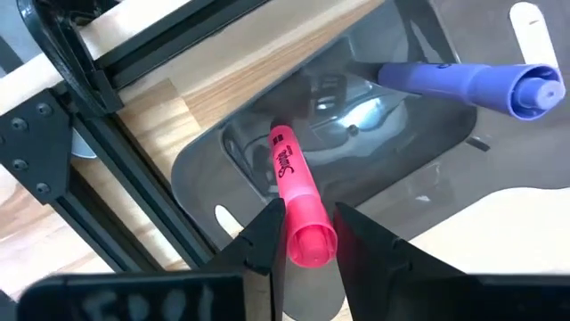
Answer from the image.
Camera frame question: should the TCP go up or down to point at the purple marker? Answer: up
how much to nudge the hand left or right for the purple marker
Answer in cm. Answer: right: 7 cm
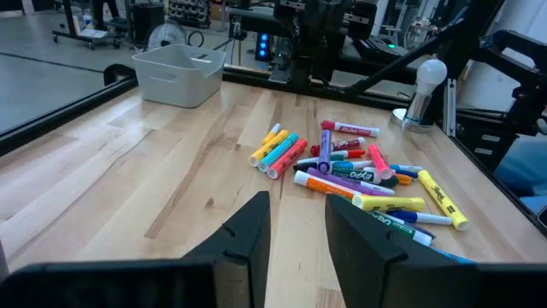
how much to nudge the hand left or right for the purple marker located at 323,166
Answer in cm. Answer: right: 6 cm
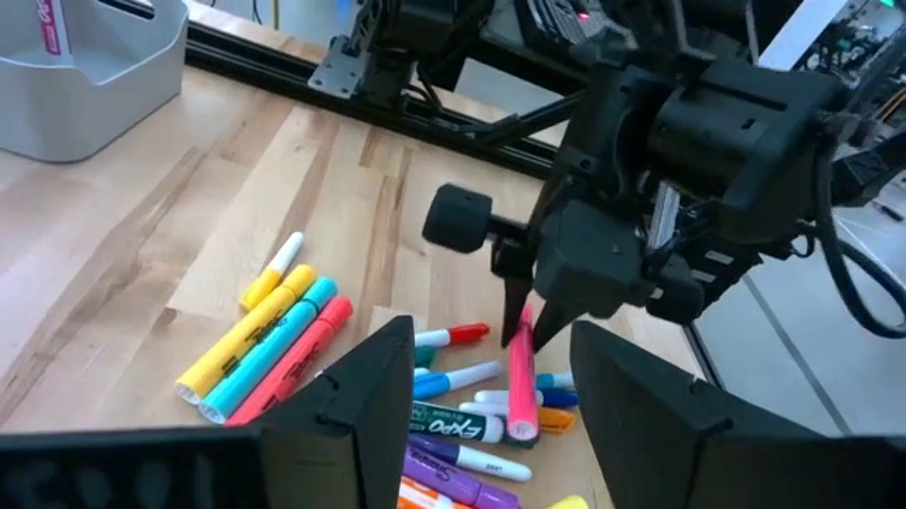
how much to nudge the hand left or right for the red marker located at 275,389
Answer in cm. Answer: left: 11 cm
